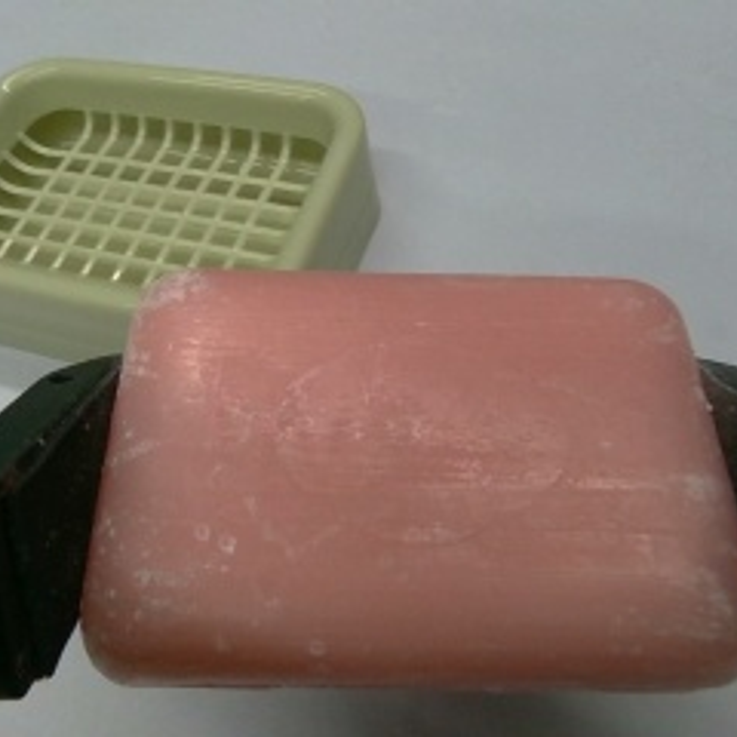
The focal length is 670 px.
Provide the 3D position vector of the pink soap bar in the camera's frame, axes x right, y up, z backward, in cm.

(0.8, -1.5, -7.3)

